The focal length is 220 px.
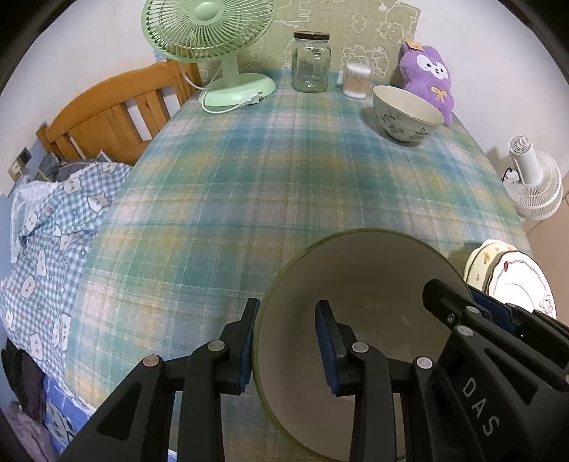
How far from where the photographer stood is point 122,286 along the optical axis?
0.186m

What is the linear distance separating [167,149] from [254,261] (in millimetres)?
251

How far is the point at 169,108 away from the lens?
1.683 feet

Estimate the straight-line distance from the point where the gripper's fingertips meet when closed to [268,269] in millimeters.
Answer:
69

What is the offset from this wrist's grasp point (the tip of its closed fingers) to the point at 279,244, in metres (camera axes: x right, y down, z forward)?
(-0.006, -0.038, 0.077)

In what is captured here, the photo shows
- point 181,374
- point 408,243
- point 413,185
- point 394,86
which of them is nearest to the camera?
point 181,374

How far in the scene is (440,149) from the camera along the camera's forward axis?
0.296m

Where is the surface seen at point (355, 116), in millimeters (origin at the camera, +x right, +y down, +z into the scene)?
(123, -233, 326)

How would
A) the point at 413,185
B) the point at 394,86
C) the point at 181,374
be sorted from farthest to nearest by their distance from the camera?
the point at 394,86 → the point at 413,185 → the point at 181,374

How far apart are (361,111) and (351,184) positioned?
0.711ft

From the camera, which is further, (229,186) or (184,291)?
(229,186)

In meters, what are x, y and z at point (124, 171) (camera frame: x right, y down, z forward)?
(-0.590, -0.276, 0.598)

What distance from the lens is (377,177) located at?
251 millimetres

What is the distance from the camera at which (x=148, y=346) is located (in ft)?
0.523

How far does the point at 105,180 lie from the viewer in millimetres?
553

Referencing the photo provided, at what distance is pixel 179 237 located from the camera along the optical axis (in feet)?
0.697

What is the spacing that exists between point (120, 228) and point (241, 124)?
0.793 ft

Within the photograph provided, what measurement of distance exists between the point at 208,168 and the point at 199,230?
0.096m

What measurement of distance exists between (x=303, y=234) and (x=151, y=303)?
16.6 cm

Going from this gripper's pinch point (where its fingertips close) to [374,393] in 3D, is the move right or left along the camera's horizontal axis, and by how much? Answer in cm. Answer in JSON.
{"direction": "right", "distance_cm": 2.7}

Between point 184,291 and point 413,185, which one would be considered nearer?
point 184,291

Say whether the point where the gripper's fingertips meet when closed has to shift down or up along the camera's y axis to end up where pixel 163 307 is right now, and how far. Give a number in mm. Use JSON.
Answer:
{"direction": "down", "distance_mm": 22}

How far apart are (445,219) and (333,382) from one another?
0.255 metres

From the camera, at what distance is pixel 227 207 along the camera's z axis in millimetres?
230

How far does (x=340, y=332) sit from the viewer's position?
84 mm

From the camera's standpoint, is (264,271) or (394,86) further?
(394,86)

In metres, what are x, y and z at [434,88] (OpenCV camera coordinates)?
(0.318, -0.343, 0.294)
